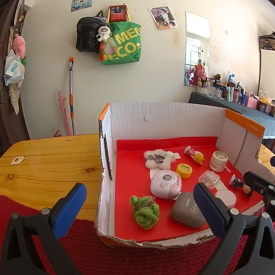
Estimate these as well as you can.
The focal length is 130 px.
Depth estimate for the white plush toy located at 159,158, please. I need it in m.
0.237
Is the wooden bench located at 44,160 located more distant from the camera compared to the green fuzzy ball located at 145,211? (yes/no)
Yes.
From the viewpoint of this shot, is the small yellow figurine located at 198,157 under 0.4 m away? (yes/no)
Yes.
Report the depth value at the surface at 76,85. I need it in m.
1.049
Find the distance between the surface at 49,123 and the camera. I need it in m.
1.166
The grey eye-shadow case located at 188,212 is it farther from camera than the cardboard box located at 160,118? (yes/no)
No.
